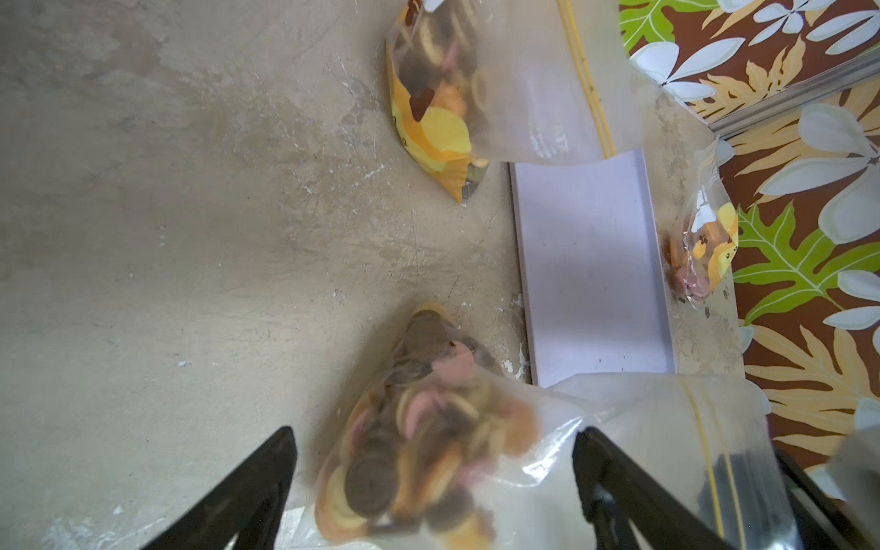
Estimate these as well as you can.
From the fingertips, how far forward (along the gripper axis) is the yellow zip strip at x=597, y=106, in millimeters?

98 millimeters

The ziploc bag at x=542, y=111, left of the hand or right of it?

right

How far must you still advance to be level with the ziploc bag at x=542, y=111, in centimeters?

12.0 centimeters

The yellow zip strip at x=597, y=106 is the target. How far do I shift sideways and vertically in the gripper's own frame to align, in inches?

2.9 inches right, then 3.5 inches up

